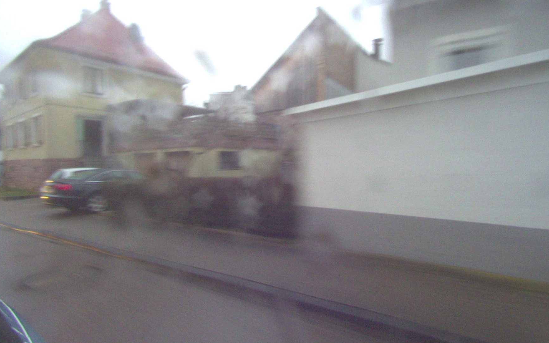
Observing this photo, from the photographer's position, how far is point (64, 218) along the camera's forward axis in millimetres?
8839

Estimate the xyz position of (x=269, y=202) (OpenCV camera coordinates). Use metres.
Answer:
(-0.11, 0.58, 5.92)

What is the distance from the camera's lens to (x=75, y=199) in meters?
9.43

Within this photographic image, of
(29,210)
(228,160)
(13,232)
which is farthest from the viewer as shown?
(228,160)

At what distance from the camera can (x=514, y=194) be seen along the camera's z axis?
357 centimetres

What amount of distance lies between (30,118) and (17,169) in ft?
15.2

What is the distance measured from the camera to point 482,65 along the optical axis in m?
3.70

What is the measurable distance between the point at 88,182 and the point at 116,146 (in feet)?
28.7

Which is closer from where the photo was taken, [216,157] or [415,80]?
[415,80]

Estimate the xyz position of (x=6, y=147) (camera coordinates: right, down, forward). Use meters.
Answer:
(-18.79, -1.64, 21.67)

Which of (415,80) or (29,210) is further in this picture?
(29,210)

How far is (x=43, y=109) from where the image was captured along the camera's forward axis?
16188mm

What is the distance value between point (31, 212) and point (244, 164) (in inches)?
318

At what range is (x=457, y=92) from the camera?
12.8 ft

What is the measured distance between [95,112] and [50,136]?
8.96ft

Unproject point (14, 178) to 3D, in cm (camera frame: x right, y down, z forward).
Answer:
(-1743, 43, 2075)

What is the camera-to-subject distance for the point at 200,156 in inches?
492

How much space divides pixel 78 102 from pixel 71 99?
1.21 feet

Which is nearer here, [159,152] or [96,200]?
[96,200]

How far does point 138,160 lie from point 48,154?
497 centimetres

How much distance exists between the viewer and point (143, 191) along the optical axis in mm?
8080

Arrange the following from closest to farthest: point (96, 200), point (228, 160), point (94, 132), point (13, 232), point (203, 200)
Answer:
point (203, 200) → point (13, 232) → point (96, 200) → point (228, 160) → point (94, 132)

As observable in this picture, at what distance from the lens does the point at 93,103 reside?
18.0 meters
